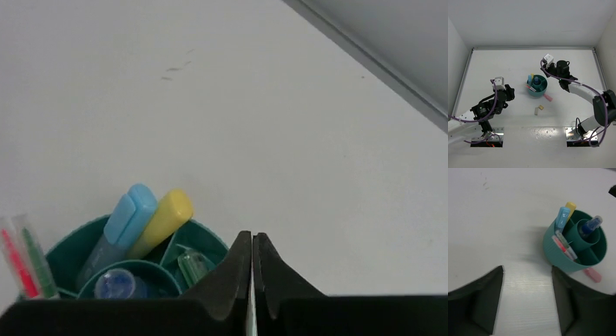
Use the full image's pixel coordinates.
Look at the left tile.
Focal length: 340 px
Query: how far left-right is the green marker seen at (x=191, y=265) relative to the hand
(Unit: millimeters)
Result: That's 50 mm left.
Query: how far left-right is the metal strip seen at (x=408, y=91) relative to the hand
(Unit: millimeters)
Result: That's 216 mm right.
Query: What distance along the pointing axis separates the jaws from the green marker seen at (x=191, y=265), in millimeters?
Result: It's 52 mm.
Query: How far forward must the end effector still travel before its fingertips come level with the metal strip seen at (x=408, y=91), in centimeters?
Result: Approx. 33.3 cm.
